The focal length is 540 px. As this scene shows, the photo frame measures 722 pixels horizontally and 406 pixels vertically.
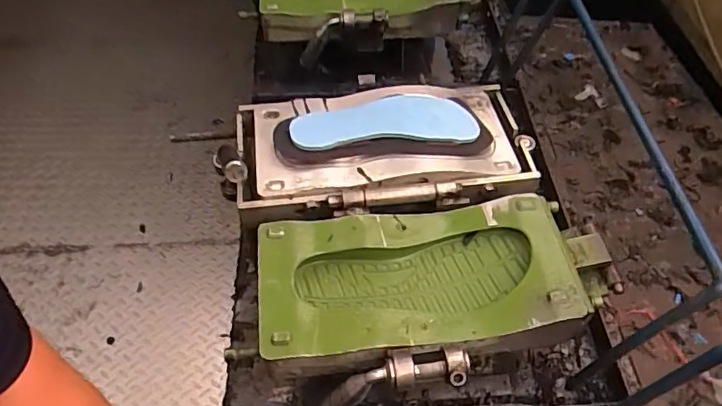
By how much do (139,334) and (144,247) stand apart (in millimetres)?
264

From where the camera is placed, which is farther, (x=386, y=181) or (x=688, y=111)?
(x=688, y=111)

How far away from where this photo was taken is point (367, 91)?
73.6 centimetres

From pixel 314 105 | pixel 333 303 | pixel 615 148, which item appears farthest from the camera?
pixel 615 148

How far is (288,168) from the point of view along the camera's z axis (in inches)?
26.17

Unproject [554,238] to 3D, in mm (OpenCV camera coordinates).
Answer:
(219, 40, 600)

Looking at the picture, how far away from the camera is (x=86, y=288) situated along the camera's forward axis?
146.8cm

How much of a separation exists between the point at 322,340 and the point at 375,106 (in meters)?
0.32

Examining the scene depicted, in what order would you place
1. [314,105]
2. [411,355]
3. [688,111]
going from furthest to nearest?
1. [688,111]
2. [314,105]
3. [411,355]

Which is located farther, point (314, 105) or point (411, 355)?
point (314, 105)

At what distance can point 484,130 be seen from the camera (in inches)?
27.81

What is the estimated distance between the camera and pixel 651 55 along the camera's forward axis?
1.39 meters

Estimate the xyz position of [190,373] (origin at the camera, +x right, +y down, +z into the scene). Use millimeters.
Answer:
(-419, 422, 1321)

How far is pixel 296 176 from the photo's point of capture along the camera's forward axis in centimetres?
65.4

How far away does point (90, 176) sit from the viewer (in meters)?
1.79

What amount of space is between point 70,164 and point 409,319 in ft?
5.39

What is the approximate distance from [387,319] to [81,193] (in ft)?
4.92

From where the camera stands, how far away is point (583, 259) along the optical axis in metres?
0.58

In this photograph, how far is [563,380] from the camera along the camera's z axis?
0.66 meters

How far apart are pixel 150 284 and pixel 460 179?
1.08m

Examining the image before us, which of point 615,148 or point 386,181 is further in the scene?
point 615,148

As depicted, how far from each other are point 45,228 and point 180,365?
1.985 feet

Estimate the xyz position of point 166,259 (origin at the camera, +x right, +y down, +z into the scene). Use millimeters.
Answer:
(-545, 162, 1530)
